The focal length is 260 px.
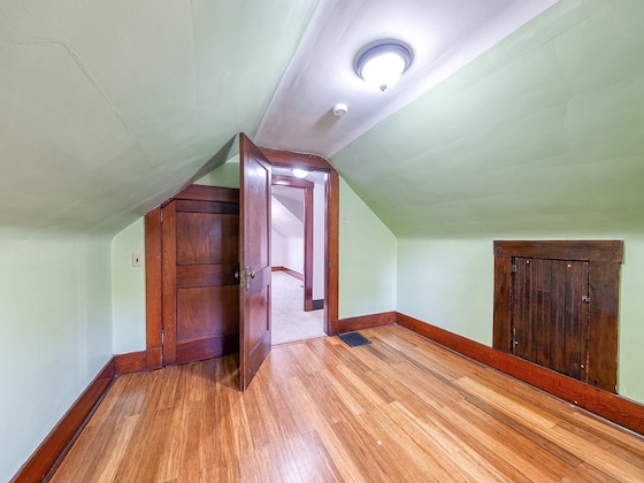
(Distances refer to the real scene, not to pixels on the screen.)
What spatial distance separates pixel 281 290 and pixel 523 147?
15.7ft

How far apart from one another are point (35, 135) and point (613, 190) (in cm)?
248

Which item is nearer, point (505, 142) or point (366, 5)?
point (366, 5)

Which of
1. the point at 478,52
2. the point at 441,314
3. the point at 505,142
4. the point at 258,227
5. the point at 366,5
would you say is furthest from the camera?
the point at 441,314

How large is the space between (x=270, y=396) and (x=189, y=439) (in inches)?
21.8

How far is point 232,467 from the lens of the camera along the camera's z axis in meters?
1.32

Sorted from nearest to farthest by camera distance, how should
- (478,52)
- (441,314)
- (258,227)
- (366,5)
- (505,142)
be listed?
(366,5) < (478,52) < (505,142) < (258,227) < (441,314)

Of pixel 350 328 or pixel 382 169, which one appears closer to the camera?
pixel 382 169

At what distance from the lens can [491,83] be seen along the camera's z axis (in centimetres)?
134

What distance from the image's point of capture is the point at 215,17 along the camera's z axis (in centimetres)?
78

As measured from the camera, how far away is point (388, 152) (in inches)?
87.2

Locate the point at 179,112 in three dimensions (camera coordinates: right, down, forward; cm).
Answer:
(-60, -54, 111)

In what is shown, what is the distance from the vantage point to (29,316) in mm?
1192

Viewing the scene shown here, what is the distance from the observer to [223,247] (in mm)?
2501

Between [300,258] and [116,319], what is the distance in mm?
4895

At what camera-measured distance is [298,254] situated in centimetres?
704

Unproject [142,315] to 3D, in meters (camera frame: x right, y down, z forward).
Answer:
(-1.51, 0.63, 2.22)

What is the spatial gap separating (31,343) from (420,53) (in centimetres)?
229

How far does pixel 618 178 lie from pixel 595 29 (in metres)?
0.83

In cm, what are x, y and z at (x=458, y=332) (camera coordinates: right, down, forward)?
(134, 90, 257)

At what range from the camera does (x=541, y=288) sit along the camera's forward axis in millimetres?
2003

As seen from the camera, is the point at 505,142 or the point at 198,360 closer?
the point at 505,142

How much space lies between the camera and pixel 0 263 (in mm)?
1025
